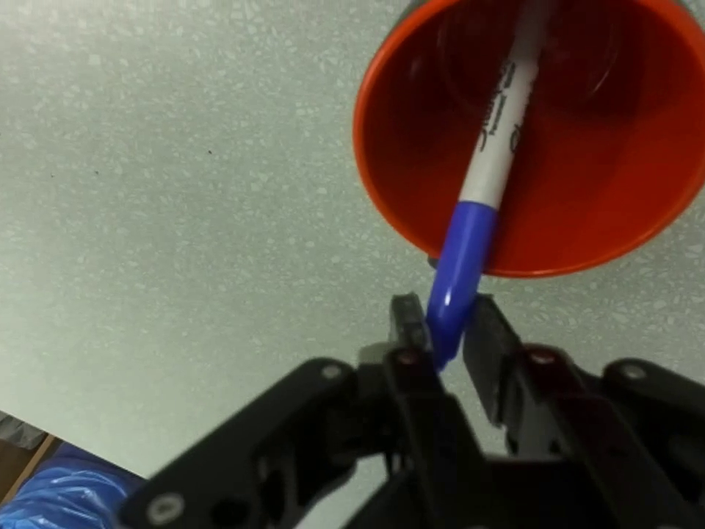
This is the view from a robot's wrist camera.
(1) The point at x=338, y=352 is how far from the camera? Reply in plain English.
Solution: 37.1 cm, roughly.
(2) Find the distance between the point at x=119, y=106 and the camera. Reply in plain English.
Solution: I'd estimate 27.2 cm.
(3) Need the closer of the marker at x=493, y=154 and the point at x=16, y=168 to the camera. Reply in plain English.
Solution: Pretty sure it's the marker at x=493, y=154.
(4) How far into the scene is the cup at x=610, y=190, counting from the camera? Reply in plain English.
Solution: The camera is 16.1 cm from the cup at x=610, y=190.
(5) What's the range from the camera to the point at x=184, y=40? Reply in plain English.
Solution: It's roughly 23.7 cm from the lens.
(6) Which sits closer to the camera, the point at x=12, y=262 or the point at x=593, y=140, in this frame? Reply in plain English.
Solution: Should be the point at x=593, y=140.
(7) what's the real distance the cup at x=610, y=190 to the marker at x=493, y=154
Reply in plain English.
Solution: Estimated: 3.9 cm.
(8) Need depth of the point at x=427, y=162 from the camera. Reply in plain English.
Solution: Roughly 17.6 cm.
